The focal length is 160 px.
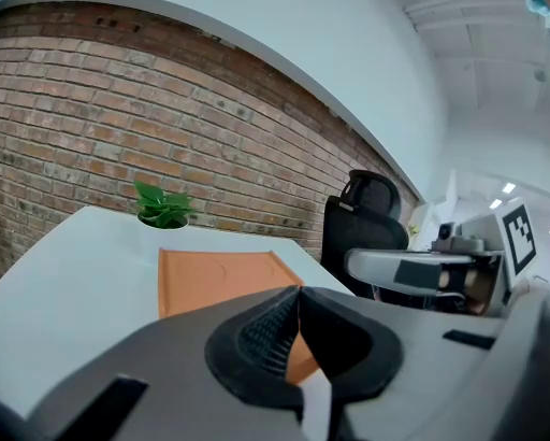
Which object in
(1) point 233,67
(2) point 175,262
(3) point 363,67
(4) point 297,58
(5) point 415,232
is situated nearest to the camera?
(2) point 175,262

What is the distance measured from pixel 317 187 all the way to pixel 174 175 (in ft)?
2.348

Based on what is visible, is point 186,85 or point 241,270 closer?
point 241,270

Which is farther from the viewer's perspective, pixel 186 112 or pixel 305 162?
pixel 305 162

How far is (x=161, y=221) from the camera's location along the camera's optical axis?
291mm

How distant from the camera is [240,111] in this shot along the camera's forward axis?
576mm

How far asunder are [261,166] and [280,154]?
0.111m

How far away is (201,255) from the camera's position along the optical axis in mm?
302

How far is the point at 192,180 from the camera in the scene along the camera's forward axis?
0.610 m

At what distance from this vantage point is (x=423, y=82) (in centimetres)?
80.9

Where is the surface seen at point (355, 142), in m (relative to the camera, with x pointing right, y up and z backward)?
(0.510, 0.505, -0.895)

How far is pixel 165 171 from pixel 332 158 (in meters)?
0.835

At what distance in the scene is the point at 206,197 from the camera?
0.662 m

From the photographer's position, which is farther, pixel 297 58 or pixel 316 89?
pixel 316 89

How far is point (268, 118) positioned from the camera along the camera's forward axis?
63.2 centimetres

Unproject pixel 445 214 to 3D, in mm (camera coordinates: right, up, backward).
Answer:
(2953, 36, -1933)

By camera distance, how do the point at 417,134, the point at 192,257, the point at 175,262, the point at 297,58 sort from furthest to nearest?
the point at 417,134 > the point at 297,58 > the point at 192,257 > the point at 175,262

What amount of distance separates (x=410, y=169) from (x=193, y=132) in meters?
1.664

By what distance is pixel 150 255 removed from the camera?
30.3 cm

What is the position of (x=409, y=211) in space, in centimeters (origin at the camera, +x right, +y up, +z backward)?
(185.9, 9.5, -179.1)

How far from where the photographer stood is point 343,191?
648mm

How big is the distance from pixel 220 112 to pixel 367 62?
0.826 metres

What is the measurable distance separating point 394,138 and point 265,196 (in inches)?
39.30
